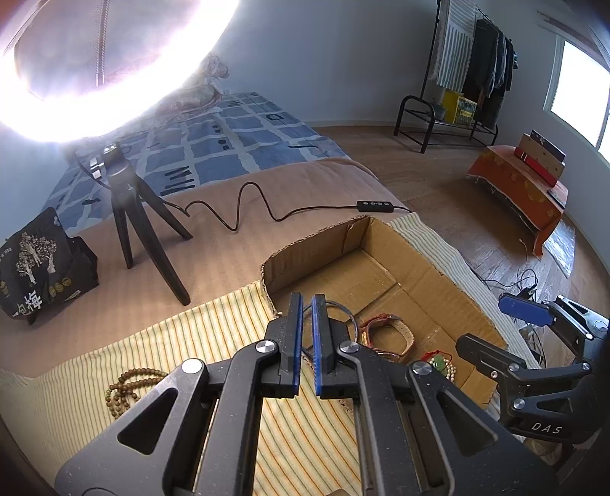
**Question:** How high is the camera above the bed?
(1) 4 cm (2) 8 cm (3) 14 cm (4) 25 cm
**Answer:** (4)

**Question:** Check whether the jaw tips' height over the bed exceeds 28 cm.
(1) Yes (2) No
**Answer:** (2)

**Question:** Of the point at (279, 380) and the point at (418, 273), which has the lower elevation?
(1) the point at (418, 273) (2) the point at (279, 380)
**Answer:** (1)

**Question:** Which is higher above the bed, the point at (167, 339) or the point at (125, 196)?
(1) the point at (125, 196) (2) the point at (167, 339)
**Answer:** (1)

